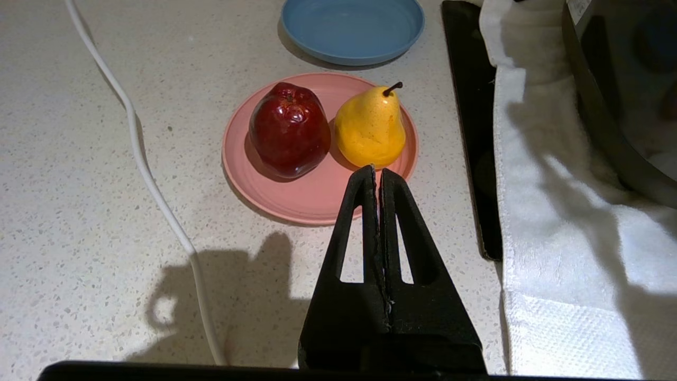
What depth would a depth sensor at the camera report for the pink plate at <318, 196>? Report lengths in centimetres. Format: JSON
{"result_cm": 33.9}
Using depth, how far is pixel <457, 83> from the pink plate at <318, 196>? Report lengths in centimetres. Format: JSON
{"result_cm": 24.9}
Checking: how far is pixel <314, 45> from pixel <554, 105>? Report lengths in centimetres. Format: JSON
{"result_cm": 31.4}
Is pixel <591, 276> more remote from the camera than pixel <504, 24>? Format: JSON
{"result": false}
Which one is farther, camera-wise: pixel <457, 83> or pixel <549, 308>? Format: JSON
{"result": "pixel <457, 83>"}
Is pixel <314, 45> more distant from the camera than 100 centimeters? Format: JSON
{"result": false}
